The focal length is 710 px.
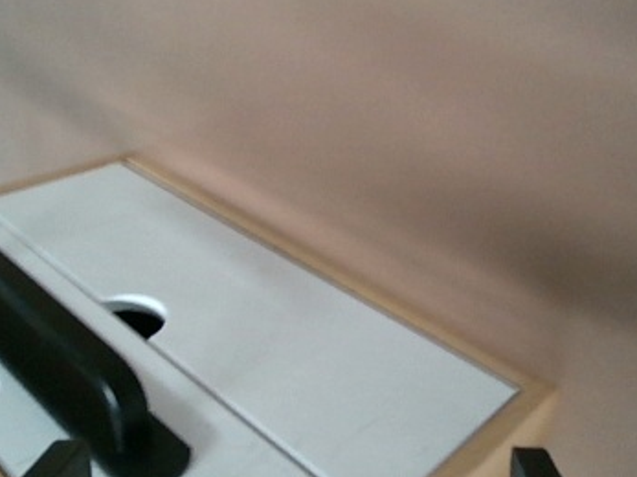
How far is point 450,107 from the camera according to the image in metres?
0.304

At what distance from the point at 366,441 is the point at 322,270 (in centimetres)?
12.2

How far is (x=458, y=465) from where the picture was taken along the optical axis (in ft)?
0.879

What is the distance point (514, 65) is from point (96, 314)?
0.709 feet

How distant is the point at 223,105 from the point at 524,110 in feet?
0.641

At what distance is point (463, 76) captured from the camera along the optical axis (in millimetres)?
294

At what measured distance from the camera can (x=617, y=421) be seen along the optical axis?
29.5 centimetres

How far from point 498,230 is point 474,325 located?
0.171 feet

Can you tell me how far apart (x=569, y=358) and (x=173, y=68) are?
11.24 inches

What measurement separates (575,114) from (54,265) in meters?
0.262

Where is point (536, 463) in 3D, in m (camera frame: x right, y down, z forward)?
(0.043, 0.044, 0.138)

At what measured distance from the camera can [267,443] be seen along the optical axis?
0.895 ft

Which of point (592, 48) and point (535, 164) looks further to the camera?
point (535, 164)

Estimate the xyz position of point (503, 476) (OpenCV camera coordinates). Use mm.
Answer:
(77, 98, 293)

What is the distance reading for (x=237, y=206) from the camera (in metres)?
0.435

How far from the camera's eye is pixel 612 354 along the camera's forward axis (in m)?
0.287

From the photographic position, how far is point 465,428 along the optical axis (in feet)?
0.936

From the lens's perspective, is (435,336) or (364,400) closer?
(364,400)

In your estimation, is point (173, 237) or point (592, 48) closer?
point (592, 48)

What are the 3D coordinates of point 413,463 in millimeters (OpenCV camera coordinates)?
(36, 83, 267)

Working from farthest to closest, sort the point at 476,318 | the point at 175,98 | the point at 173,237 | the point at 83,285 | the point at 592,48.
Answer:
the point at 175,98, the point at 173,237, the point at 83,285, the point at 476,318, the point at 592,48

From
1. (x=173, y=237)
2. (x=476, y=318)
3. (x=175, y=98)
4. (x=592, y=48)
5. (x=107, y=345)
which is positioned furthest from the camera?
(x=175, y=98)

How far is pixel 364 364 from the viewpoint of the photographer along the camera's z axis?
316 millimetres
